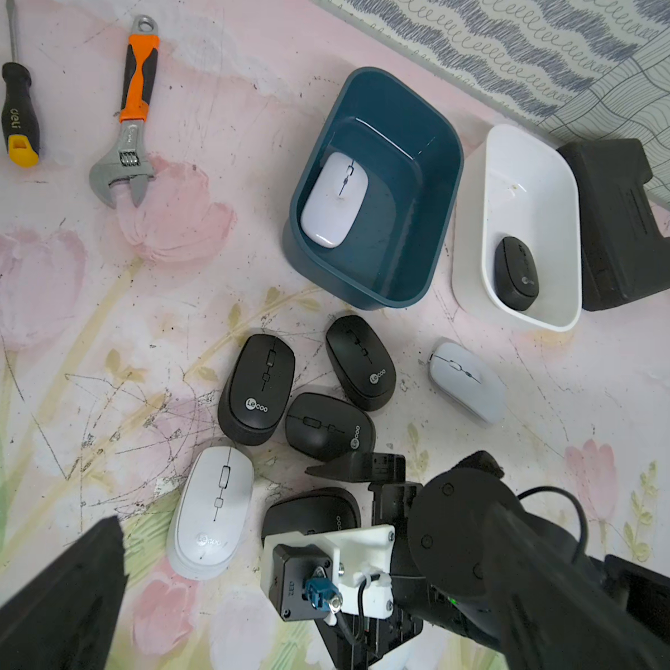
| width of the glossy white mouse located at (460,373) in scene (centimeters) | 6 |
